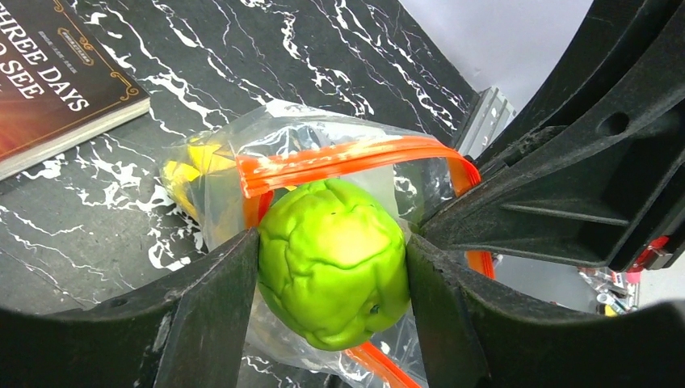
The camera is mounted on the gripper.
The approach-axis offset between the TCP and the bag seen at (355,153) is 0.01 m.
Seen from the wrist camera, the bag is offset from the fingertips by 0.01 m right.
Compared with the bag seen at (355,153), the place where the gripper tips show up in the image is lower.
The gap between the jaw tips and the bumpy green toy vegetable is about 0.03 m.
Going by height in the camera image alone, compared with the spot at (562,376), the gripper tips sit higher.
